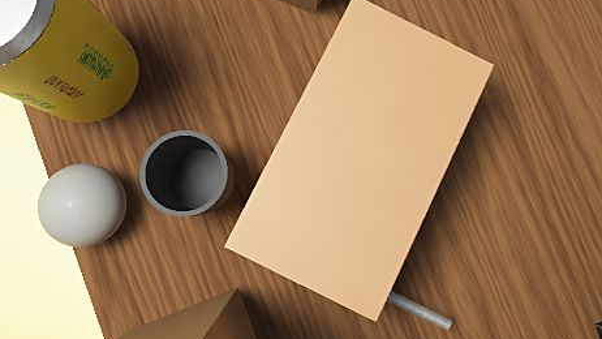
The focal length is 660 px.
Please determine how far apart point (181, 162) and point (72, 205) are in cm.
6.0
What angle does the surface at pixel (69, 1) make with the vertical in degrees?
0
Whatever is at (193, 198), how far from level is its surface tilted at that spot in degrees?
0
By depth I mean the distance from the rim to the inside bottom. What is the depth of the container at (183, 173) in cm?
5.2
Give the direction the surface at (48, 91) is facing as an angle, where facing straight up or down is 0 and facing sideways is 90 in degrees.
90
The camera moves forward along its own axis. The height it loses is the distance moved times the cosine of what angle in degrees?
4
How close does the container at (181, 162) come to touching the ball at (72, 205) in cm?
1.6
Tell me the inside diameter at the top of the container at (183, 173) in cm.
3.3
